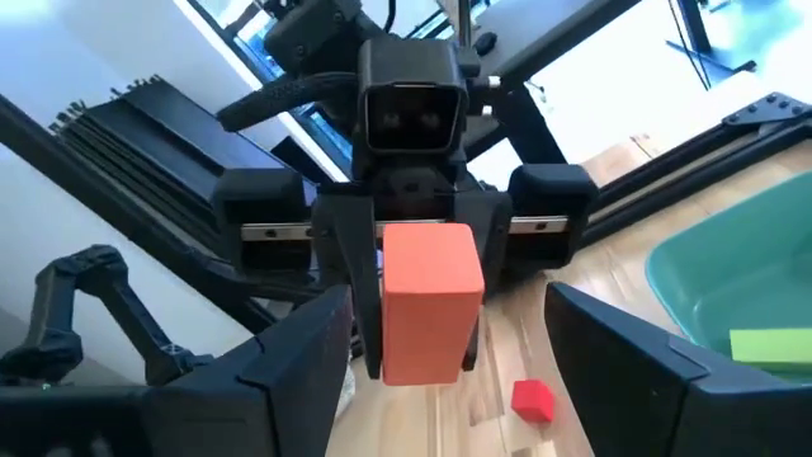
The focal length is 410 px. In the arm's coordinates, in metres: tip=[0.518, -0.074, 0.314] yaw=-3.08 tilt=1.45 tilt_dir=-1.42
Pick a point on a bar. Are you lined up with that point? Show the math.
Bar: at (429, 298)
Where the gripper would land if it went straight down: below the picture
Gap right in the picture ≈ -0.012 m
Gap up in the picture ≈ 0.017 m
Picture right, in the arm's axes = (cos(yaw), sin(yaw)) = (cos(-3.08), sin(-3.08)) = (-0.998, -0.062)
Picture up, in the arm's axes = (-sin(yaw), cos(yaw)) = (0.062, -0.998)
Move = gap right * picture right + gap up * picture up = -0.012 * (-0.998, -0.062) + 0.017 * (0.062, -0.998) = (0.013, -0.016) m
Goal = tip + move = (0.518, -0.074) + (0.013, -0.016) = (0.531, -0.090) m
Distance to move = sqrt(0.013^2 + (-0.016)^2) = 0.021 m
Lined up (within 0.02 m)? 0.021 >= 0.02, so no
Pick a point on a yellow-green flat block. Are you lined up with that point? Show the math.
Yellow-green flat block: at (772, 343)
Where the gripper would land if it went straight down: below the picture
Gap right in the picture ≈ 0.126 m
Gap up in the picture ≈ 0.150 m
Picture right, in the arm's axes = (cos(yaw), sin(yaw)) = (cos(-3.08), sin(-3.08)) = (-0.998, -0.062)
Picture up, in the arm's axes = (-sin(yaw), cos(yaw)) = (0.062, -0.998)
Move = gap right * picture right + gap up * picture up = 0.126 * (-0.998, -0.062) + 0.150 * (0.062, -0.998) = (-0.116, -0.158) m
Goal = tip + move = (0.518, -0.074) + (-0.116, -0.158) = (0.402, -0.232) m
Distance to move = sqrt((-0.116)^2 + (-0.158)^2) = 0.196 m
Lined up (within 0.02 m)? 0.196 >= 0.02, so no
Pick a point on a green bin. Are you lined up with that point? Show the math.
Green bin: at (711, 274)
Where the gripper would land if it went straight down: below the picture
Gap right in the picture ≈ 0.131 m
Gap up in the picture ≈ 0.227 m
Picture right, in the arm's axes = (cos(yaw), sin(yaw)) = (cos(-3.08), sin(-3.08)) = (-0.998, -0.062)
Picture up, in the arm's axes = (-sin(yaw), cos(yaw)) = (0.062, -0.998)
Move = gap right * picture right + gap up * picture up = 0.131 * (-0.998, -0.062) + 0.227 * (0.062, -0.998) = (-0.117, -0.235) m
Goal = tip + move = (0.518, -0.074) + (-0.117, -0.235) = (0.401, -0.309) m
Distance to move = sqrt((-0.117)^2 + (-0.235)^2) = 0.263 m
Lined up (within 0.02 m)? 0.263 >= 0.02, so no
